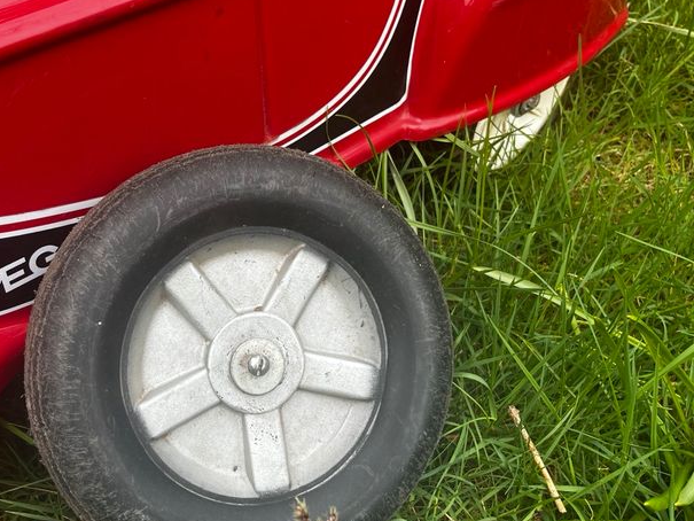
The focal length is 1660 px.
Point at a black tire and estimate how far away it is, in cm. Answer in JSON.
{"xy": [106, 318], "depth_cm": 73.6}
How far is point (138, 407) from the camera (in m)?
0.757
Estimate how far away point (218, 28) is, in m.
0.768
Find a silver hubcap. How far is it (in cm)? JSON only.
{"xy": [254, 365], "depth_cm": 76.5}
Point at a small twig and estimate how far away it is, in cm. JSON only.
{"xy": [538, 460], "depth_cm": 80.8}
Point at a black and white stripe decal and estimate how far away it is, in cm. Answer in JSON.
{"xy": [390, 45], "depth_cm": 84.5}
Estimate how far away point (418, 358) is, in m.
0.781
